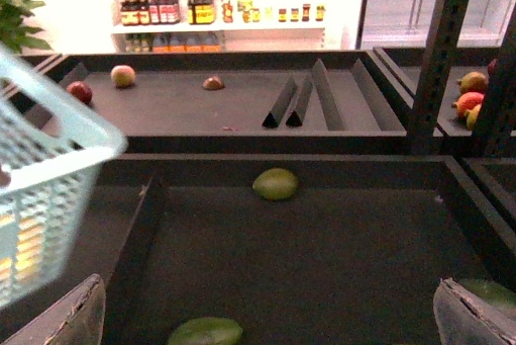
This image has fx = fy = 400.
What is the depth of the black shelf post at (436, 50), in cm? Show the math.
Physical size ≈ 5.3 cm
Opposite edges: (426, 47), (454, 55)
Size in the image = √((454 - 426)² + (55 - 47)²) = 29 px
Depth = focal length · physical size / size in the image = 400 · 5.3 / 29 = 73.1 cm
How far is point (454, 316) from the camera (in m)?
0.092
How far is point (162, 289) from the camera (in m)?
0.646
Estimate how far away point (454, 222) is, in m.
0.782
